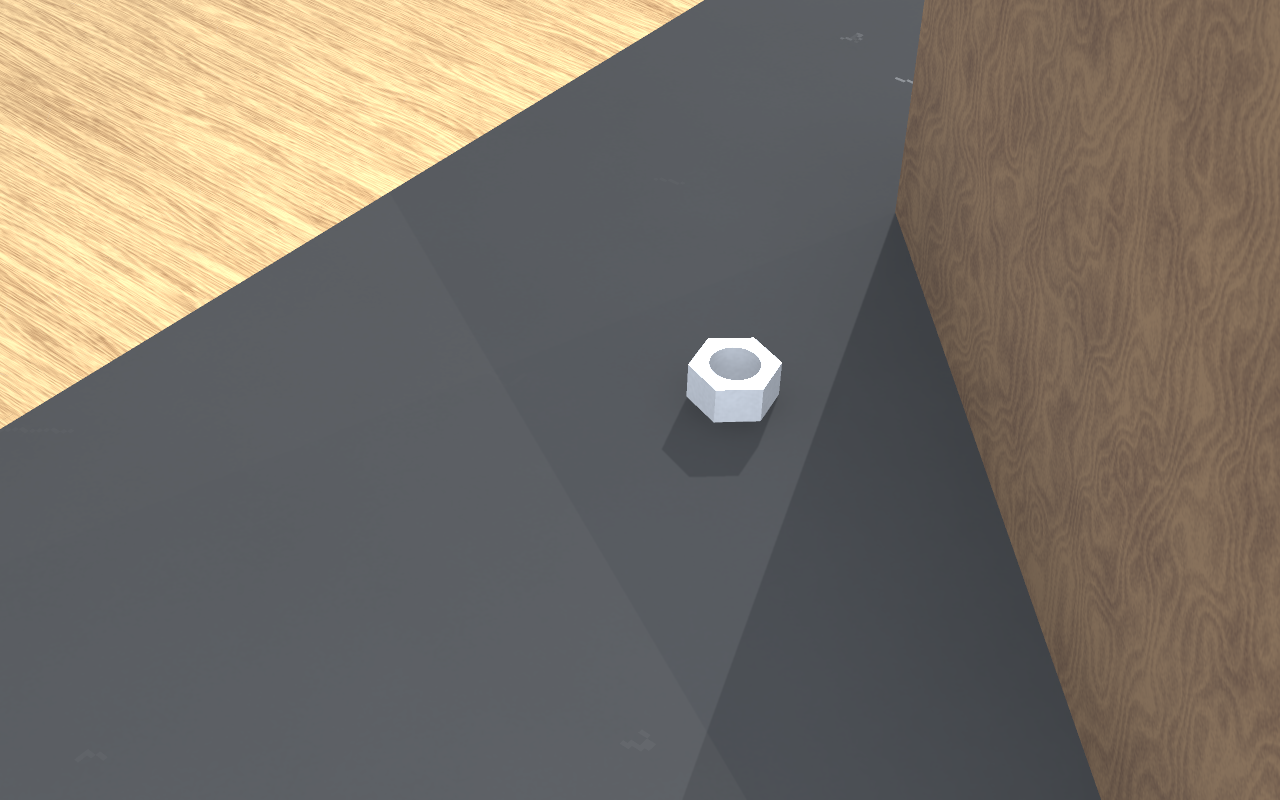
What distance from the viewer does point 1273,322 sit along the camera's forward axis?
189mm

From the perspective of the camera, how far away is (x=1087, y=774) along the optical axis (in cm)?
25.1

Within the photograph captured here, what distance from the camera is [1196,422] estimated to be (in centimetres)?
21.0

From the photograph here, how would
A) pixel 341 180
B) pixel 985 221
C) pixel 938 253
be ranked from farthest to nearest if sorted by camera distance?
pixel 341 180 → pixel 938 253 → pixel 985 221

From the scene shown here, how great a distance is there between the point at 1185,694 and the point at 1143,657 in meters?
0.013

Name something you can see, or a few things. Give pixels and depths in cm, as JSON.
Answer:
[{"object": "nut", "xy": [733, 379], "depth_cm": 31.0}]

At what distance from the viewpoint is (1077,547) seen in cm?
25.3

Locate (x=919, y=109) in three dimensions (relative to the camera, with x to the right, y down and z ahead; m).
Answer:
(0.047, -0.049, 0.326)

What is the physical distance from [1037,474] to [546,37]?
1807 mm

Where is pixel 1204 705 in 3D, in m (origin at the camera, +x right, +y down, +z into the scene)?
(0.062, 0.034, 0.211)

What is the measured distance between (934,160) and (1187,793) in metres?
0.131

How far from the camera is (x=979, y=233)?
0.293 metres

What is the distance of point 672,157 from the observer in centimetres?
35.9

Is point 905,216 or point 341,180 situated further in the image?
point 341,180

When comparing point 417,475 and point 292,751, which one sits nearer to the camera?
point 292,751

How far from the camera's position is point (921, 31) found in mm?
323

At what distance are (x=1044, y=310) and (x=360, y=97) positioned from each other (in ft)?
5.644

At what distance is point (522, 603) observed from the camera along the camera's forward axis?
10.66 inches
